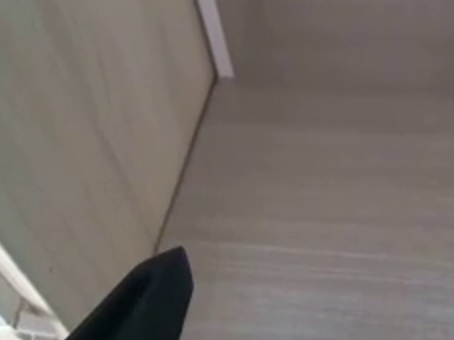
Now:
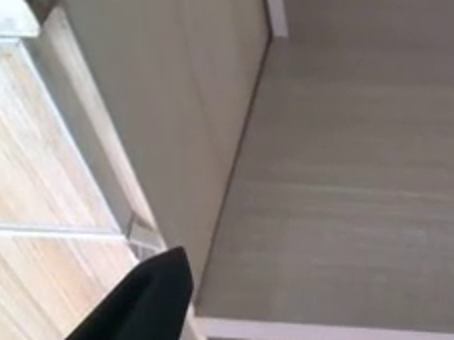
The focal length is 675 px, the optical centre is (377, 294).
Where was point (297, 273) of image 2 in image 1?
out of view
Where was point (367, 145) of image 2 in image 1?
[308, 198]
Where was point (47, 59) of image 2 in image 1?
out of view
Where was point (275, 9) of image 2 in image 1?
[218, 49]
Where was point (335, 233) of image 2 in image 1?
[266, 297]
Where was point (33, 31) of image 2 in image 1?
out of view
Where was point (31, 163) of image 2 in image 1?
out of view
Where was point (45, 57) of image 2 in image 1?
out of view
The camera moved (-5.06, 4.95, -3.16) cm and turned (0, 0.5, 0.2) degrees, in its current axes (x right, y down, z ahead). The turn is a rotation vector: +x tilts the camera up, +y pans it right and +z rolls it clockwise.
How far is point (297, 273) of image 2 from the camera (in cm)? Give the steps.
Same point in image 1: out of view, so can't triangulate
Depth by eye ≈ 49.1 cm
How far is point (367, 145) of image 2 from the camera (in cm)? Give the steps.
Same point in image 1: (308, 198)
Lens distortion: small
With the camera's turn undone = (308, 198) rotated by (0, -0.5, -0.2) degrees = (302, 198)
Disparity in x = 302 - 367 = -65 px
Pixels from centre = 302 - 377 = -75 px
Depth = (focal length · move right - pixels from centre · move ahead) / disparity = (675 · (-5.06) - (-75) · (-3.16)) / (-65) = (-3415.5 - 237) / (-65) = -3652.5 / (-65) = 56.2 cm
